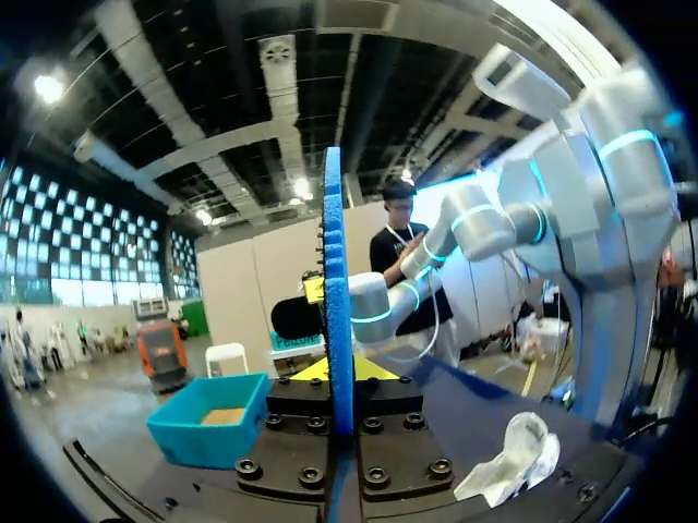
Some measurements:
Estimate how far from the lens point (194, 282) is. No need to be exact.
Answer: Relative to the camera, point (194, 282) sits at a depth of 6.6 meters.
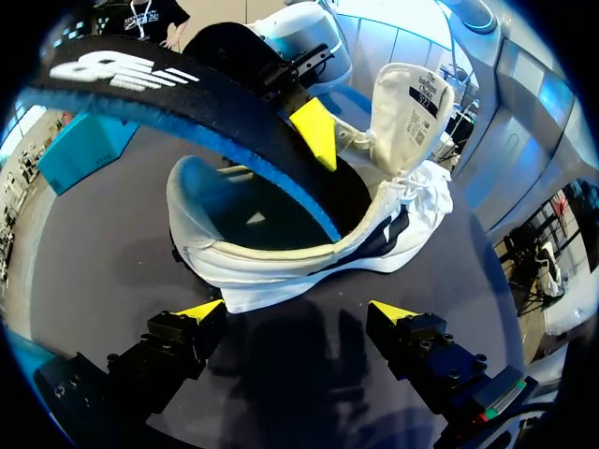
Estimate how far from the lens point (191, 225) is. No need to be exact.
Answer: Relative to the camera, point (191, 225) sits at a depth of 0.1 meters.
